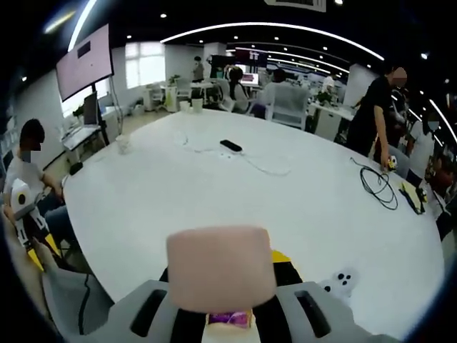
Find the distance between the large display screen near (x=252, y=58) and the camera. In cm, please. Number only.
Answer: 211.0
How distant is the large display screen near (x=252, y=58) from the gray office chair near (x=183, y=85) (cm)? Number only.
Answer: 187.6
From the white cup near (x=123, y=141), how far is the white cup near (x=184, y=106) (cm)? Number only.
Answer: 64.8
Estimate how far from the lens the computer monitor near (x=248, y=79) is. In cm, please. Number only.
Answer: 243.0
